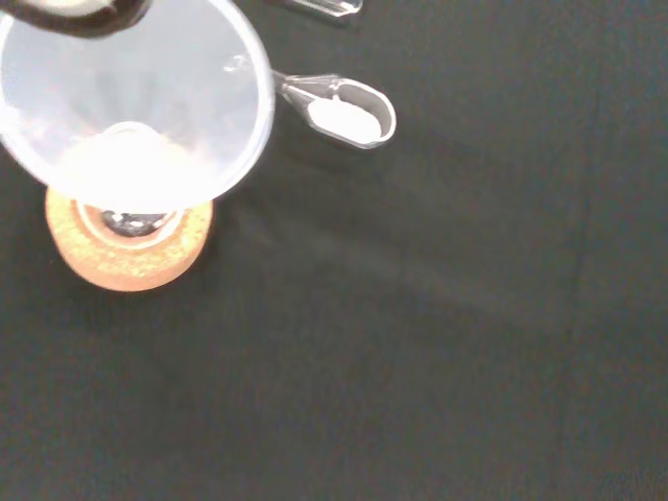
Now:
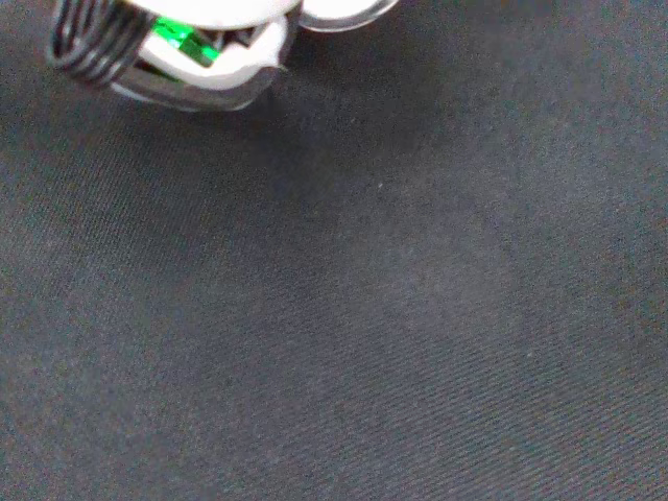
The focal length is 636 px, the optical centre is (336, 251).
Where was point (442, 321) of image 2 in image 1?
[379, 268]
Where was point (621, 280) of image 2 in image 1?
[432, 258]
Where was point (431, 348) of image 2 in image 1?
[375, 275]
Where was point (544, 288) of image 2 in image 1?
[409, 260]
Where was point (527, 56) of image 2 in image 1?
[414, 178]
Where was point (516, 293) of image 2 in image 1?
[401, 261]
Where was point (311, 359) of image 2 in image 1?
[342, 276]
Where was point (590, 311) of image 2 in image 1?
[422, 267]
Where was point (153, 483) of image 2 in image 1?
[302, 305]
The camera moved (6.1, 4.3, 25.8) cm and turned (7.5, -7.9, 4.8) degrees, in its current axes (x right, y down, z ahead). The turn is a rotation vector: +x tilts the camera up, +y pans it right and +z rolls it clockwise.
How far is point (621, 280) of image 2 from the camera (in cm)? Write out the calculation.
Same point in image 1: (432, 258)
Lens distortion: small
With the camera's turn undone = (432, 258) rotated by (-7.5, 7.9, -4.8) degrees = (529, 331)
Parallax in x = 529 - 621 = -92 px
Pixels from centre = 529 - 336 = 193 px
Depth = (focal length * move right - pixels from centre * move ahead) / parallax = (636 * 6.1 - 193 * 25.8) / (-92) = (3879.6 - 4979.4) / (-92) = -1099.8 / (-92) = 12.0 cm
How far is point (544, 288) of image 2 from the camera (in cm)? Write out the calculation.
Same point in image 1: (409, 260)
Lens distortion: small
With the camera's turn undone = (409, 260) rotated by (-7.5, 7.9, -4.8) degrees = (505, 335)
Parallax in y = 335 - 288 = 47 px
Pixels from centre = 335 - 251 = 84 px
Depth = (focal length * move down - pixels from centre * move ahead) / parallax = (636 * 4.3 - 84 * 25.8) / 47 = (2734.8 - 2167.2) / 47 = 567.6 / 47 = 12.1 cm
